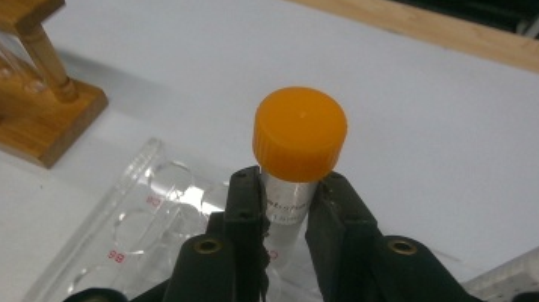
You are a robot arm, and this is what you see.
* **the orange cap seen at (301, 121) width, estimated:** 0.019 m
